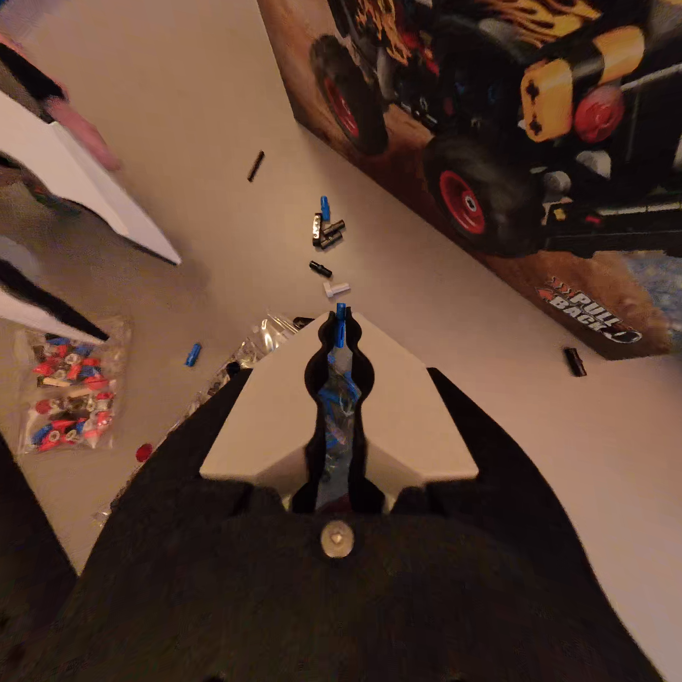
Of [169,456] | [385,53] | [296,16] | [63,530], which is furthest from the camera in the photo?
[63,530]

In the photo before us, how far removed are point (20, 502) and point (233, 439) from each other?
0.237 metres

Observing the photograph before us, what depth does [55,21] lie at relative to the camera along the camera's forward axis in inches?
10.52

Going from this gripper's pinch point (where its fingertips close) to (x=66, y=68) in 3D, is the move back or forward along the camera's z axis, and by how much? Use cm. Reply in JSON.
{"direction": "forward", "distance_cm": 10.4}

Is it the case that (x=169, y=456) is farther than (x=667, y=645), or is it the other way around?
(x=667, y=645)

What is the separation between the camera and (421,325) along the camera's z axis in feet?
0.583

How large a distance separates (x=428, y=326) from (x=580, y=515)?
12.6 cm

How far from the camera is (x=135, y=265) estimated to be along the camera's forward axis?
21.5cm

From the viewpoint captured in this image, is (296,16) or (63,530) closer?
(296,16)

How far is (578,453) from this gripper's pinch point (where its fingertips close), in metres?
0.148

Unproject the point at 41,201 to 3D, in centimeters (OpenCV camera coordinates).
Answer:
(-23.0, -10.7, 22.0)

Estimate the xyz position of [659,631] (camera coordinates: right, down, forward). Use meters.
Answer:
(0.153, 0.139, 0.137)

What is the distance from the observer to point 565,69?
0.078 meters

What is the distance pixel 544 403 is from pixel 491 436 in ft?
0.385

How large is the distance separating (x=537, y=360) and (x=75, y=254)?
33.6 centimetres

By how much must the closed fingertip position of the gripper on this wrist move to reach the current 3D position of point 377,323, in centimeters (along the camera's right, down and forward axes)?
(2.3, 0.3, 3.0)

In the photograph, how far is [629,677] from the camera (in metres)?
0.039

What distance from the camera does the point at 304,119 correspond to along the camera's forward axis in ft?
0.666

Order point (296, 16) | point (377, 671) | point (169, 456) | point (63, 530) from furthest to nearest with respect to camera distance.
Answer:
point (63, 530) > point (296, 16) > point (169, 456) > point (377, 671)

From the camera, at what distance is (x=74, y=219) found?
229 millimetres

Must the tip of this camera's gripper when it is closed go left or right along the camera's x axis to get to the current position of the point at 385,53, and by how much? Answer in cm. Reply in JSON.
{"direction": "right", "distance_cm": 1.7}

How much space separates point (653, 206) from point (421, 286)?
0.105 meters

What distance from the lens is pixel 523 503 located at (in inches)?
2.31

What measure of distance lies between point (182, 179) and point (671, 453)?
13.90 inches

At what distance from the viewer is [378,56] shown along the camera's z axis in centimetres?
11.8

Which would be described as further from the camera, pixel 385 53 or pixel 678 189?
pixel 385 53

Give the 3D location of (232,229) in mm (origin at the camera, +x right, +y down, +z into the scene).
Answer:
(-79, -81, 208)
